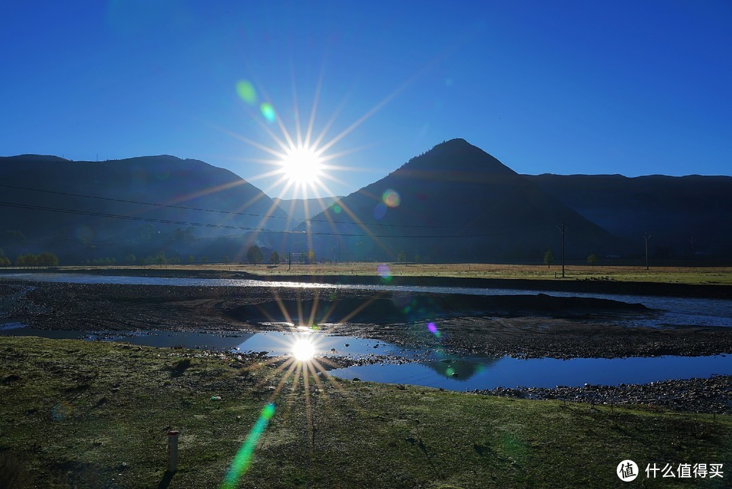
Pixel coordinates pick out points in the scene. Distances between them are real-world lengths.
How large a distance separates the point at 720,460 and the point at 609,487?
2.75 m

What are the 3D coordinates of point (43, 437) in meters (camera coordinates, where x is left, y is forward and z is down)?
(6.57, 9.38, 3.94)

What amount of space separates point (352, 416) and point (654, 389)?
39.0ft

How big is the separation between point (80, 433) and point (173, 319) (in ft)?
91.5

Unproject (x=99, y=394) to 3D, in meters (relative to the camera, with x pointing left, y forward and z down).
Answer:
(7.27, 12.56, 4.09)

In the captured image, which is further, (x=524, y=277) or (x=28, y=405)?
(x=524, y=277)

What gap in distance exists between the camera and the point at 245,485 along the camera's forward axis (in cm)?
767

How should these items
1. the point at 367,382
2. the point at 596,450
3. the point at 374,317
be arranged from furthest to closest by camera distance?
the point at 374,317
the point at 367,382
the point at 596,450

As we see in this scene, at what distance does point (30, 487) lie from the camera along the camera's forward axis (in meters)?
7.48

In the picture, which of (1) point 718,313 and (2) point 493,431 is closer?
(2) point 493,431

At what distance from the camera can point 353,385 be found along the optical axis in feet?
48.3

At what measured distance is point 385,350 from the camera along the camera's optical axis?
25.2 metres

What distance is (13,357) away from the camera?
16750mm

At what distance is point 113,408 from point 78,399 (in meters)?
1.32

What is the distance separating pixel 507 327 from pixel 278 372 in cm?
2051

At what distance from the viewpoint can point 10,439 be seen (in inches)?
362

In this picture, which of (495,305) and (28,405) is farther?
(495,305)

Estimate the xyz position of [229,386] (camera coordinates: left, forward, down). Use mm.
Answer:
(4162, 14016, 4337)

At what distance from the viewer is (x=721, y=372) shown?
66.1ft

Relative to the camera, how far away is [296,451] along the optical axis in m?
9.09

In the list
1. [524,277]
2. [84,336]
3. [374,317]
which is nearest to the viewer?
[84,336]

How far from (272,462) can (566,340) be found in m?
23.8

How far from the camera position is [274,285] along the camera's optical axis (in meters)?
70.3
